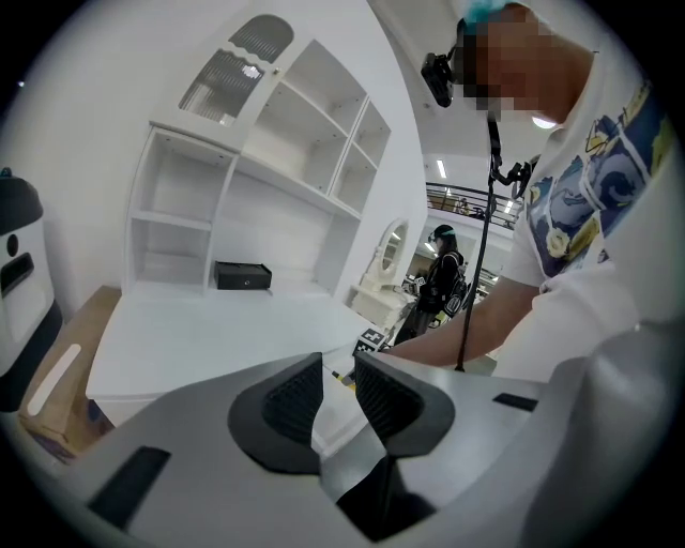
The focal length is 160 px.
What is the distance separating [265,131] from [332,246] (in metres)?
0.698

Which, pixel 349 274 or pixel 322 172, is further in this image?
pixel 349 274

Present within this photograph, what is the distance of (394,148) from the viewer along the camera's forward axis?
3.462 feet

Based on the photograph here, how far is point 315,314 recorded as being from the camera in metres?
0.673

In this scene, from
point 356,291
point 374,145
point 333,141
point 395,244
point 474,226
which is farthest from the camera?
point 474,226

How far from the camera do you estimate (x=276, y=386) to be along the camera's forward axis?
6.6cm

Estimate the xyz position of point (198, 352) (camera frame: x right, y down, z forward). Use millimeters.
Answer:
(-312, 172, 270)

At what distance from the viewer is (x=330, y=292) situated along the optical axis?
978 mm

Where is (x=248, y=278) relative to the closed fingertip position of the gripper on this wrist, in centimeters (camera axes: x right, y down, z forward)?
(-39.2, -3.7, 52.5)

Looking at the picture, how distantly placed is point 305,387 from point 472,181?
17.860 ft

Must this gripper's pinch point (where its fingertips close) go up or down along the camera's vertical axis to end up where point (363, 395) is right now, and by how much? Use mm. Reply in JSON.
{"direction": "down", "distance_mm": 28}

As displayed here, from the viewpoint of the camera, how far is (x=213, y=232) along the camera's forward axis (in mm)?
420

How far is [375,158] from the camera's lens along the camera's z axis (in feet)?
2.591

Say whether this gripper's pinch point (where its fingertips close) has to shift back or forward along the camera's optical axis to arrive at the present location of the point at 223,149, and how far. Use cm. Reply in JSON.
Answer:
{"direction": "forward", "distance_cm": 22.4}

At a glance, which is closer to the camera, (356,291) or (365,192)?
(365,192)

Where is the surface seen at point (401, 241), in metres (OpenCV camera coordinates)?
(0.703, -0.381, 1.739)

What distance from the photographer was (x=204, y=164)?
1.426 feet

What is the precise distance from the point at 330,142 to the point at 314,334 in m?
0.854

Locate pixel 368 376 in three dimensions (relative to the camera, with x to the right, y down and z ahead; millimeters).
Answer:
(18, 62, 89)

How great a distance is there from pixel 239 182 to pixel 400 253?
1.663 meters

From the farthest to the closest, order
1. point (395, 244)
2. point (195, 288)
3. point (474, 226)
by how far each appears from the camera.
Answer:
point (474, 226) > point (395, 244) > point (195, 288)

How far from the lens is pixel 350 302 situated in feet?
4.933

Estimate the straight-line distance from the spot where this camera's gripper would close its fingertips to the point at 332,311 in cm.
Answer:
66.2

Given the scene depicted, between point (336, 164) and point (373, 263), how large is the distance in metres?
0.996

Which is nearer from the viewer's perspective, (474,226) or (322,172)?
(322,172)

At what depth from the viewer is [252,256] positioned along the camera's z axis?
735 mm

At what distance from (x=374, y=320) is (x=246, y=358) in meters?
1.099
